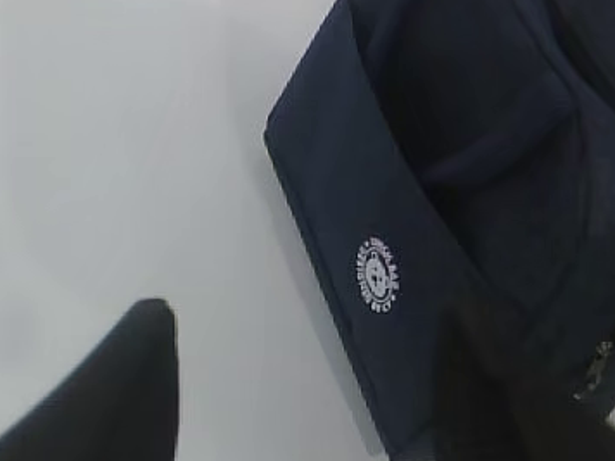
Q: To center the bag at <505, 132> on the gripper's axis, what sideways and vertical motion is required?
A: The alignment correction needed for the bag at <505, 132> in the gripper frame is 7.9 centimetres right and 4.4 centimetres down.
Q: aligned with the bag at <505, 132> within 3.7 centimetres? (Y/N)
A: N.
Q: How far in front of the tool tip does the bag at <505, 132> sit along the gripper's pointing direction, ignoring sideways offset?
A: Along the tool axis, the bag at <505, 132> sits beyond the tool tip by 20.7 centimetres.
